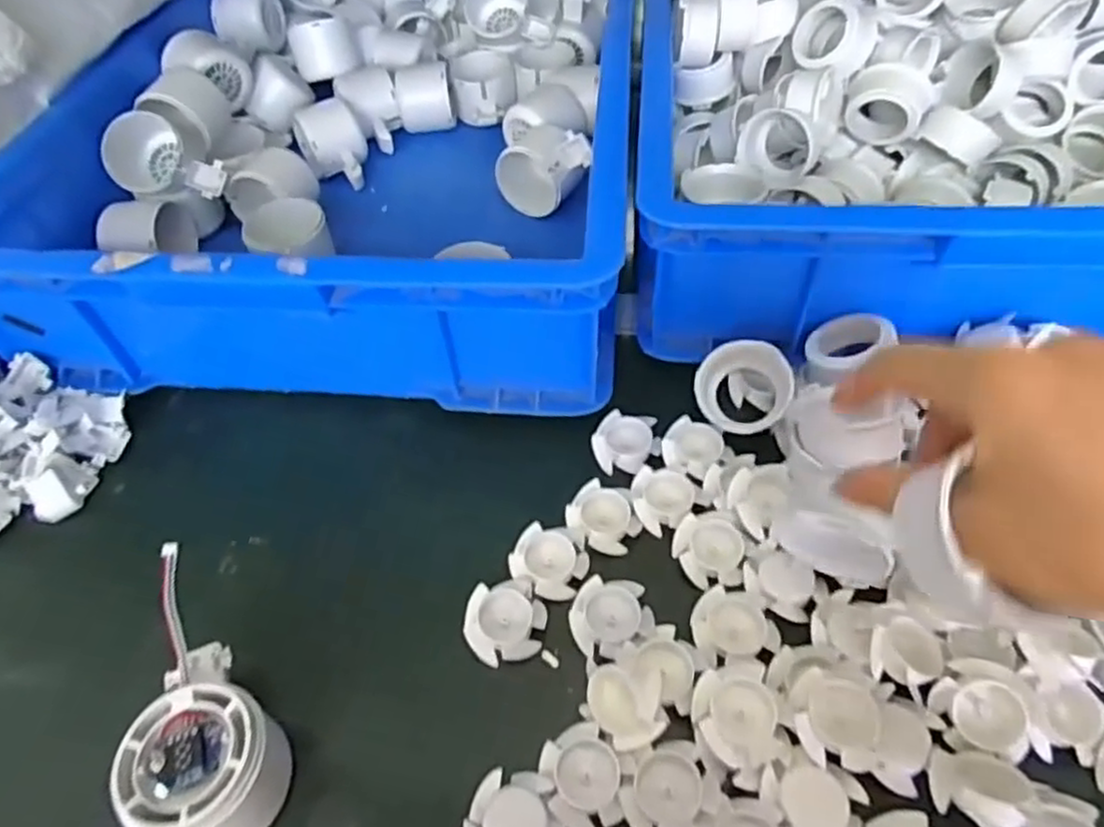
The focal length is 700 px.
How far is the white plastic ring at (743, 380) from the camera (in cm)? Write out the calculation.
Edge pixels: (692, 388), (796, 388)
Real size ≈ 6.3 cm
Apparent size = 796 − 692 = 104 px
Distance from the camera = focal length × real size / apparent size = 700 × 6.3 / 104 = 42.4 cm
